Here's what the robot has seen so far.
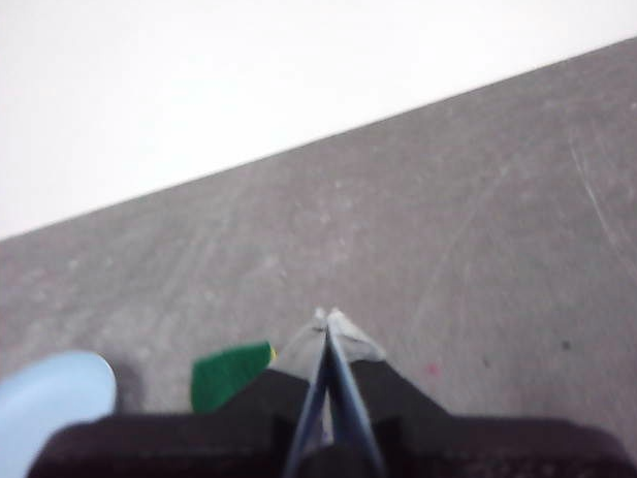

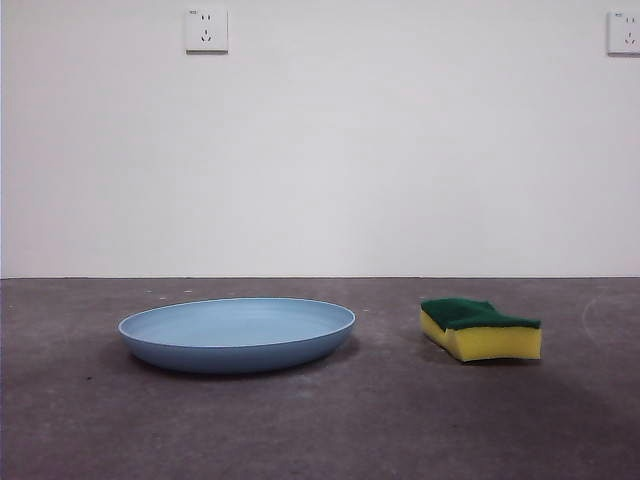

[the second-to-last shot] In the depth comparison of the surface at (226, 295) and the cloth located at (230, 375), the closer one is the cloth located at (230, 375).
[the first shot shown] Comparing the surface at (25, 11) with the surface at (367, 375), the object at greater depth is the surface at (25, 11).
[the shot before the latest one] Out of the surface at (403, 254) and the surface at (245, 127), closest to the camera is the surface at (403, 254).
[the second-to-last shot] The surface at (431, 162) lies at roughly 0.586 m from the camera.
